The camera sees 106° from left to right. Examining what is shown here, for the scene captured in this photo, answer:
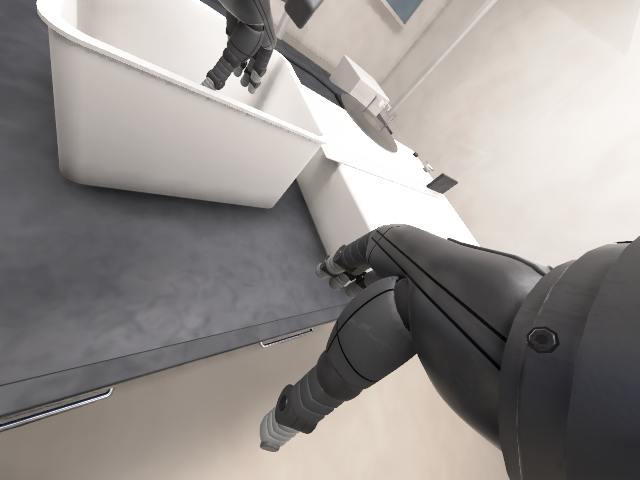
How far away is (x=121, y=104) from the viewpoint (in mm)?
241

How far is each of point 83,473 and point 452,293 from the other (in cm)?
108.5

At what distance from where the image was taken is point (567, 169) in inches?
72.83

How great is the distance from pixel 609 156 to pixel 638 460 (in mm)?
2672

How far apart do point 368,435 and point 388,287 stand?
1502mm

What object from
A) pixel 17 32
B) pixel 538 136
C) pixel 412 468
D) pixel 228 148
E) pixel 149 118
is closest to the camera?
pixel 149 118

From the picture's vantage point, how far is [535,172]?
1.983 metres

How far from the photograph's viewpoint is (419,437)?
1.396 metres

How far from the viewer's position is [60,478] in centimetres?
62.9

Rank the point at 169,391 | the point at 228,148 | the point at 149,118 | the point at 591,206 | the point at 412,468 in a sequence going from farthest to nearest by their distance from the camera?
the point at 591,206 → the point at 412,468 → the point at 169,391 → the point at 228,148 → the point at 149,118

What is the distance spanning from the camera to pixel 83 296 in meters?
0.248

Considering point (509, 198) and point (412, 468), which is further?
point (509, 198)

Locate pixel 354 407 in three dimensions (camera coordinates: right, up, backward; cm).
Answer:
(17.7, -85.7, -124.7)

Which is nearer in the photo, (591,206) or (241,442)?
(241,442)

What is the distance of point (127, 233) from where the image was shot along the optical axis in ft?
1.000

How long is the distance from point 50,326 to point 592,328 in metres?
0.348

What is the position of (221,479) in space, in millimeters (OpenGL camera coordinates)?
(-327, -796, -810)

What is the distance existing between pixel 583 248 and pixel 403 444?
73.37 inches

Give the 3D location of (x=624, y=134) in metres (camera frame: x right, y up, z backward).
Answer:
(2.069, 0.717, -1.656)

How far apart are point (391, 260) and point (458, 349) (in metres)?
0.041

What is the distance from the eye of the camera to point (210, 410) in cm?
88.8

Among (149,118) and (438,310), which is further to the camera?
(149,118)

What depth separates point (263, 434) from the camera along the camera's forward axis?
0.103m
